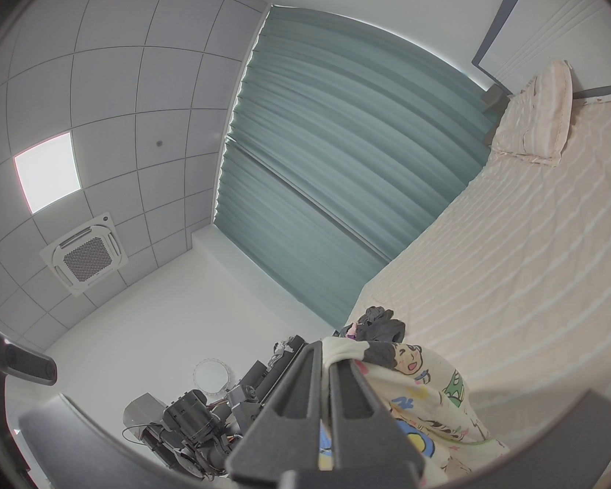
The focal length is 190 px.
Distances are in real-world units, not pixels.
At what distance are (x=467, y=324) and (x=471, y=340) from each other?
6.0cm

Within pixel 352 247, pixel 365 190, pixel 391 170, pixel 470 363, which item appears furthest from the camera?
pixel 352 247

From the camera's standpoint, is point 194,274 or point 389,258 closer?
point 389,258

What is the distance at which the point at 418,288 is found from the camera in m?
0.793

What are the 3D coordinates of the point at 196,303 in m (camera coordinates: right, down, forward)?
(-1.699, 0.902, 2.670)

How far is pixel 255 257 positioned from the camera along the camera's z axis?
3.067 m

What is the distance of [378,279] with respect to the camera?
1524mm

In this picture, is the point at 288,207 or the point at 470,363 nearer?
the point at 470,363

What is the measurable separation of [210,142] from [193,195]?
2.676 feet

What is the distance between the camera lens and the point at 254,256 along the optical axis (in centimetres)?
306.8

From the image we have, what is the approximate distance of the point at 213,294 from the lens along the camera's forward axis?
286.9cm

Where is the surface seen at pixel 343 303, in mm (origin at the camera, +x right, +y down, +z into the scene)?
(524, 807, 2518)

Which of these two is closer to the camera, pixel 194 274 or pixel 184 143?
pixel 184 143

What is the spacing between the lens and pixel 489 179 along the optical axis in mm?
710

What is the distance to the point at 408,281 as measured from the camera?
3.143 feet

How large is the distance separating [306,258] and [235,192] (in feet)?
4.548

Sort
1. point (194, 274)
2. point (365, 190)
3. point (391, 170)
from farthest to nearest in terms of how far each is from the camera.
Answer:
point (194, 274) → point (365, 190) → point (391, 170)

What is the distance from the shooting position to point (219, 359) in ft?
7.513

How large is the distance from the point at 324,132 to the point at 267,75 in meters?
0.957

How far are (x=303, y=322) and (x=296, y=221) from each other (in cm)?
154.0

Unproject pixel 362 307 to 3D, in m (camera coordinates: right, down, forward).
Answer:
(0.434, 0.483, 1.384)

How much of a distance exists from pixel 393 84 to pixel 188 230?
331.0 centimetres

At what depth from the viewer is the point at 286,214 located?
7.577 ft
